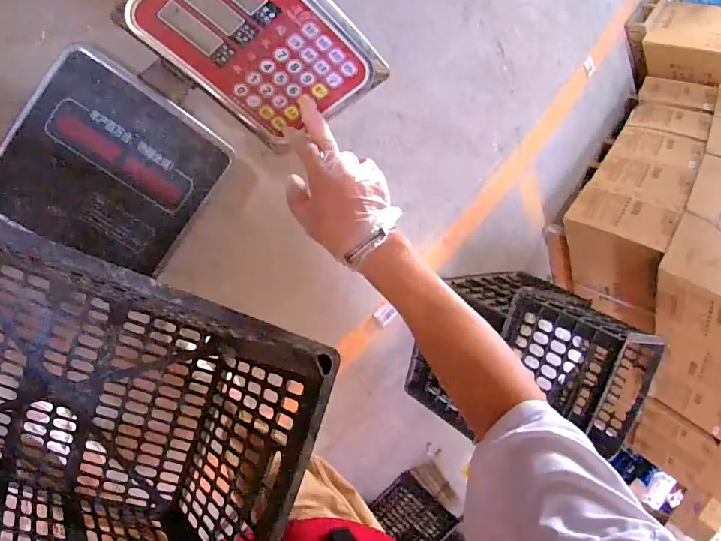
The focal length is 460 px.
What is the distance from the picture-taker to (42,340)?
0.520 meters

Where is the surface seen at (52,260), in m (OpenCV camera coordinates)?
(-0.409, -0.019, 0.522)

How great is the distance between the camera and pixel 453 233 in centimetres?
127.4

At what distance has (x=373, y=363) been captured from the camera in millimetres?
1240

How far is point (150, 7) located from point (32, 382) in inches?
20.30

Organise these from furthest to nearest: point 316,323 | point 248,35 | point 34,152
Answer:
point 316,323 > point 34,152 > point 248,35

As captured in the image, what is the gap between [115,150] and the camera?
1.970 ft

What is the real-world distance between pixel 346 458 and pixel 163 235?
3.045 ft

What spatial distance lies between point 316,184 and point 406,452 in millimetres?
1236

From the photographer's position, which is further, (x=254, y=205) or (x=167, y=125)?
(x=254, y=205)

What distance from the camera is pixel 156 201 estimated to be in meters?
0.664

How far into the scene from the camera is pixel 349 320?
1149 millimetres

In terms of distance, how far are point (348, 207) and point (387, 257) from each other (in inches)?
2.30

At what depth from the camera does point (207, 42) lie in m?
0.384

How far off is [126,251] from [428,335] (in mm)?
503

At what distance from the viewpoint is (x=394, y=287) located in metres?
0.411

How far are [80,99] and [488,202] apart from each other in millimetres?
1105

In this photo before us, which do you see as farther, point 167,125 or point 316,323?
point 316,323

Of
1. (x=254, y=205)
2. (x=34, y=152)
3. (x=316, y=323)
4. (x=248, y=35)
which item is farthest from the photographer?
(x=316, y=323)

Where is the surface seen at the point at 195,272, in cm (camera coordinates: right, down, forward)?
(-31.5, 0.3, 85.0)

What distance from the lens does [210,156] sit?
2.253 feet

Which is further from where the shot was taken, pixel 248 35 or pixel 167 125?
pixel 167 125

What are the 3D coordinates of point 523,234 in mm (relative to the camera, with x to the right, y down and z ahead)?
(560, -124, 1495)
